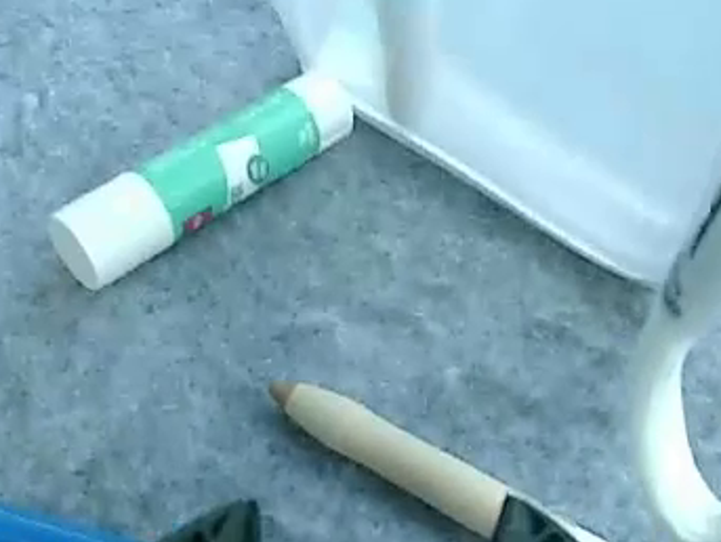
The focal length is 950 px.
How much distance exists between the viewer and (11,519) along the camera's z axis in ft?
0.561

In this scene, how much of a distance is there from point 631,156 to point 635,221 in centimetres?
2.0

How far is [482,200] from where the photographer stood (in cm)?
25.0

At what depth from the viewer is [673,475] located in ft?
0.461

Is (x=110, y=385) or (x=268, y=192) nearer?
(x=110, y=385)

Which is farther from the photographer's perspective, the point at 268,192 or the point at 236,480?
the point at 268,192

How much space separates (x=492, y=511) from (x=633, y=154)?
11.8 cm

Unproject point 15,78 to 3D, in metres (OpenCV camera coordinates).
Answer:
(-0.096, -0.053, 0.266)

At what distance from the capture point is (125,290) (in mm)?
221

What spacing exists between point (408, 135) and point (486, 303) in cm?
5.9

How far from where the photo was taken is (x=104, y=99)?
263mm

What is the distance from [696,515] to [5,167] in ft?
0.613

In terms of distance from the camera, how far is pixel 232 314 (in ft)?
0.720

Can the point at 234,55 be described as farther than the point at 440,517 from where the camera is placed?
Yes

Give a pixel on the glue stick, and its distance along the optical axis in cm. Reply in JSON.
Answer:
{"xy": [204, 179], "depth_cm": 22.6}

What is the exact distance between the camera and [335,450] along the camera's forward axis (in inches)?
7.68

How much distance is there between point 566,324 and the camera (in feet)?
0.740

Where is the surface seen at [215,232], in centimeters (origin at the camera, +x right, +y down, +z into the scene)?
(-3.6, -1.0, 23.5)
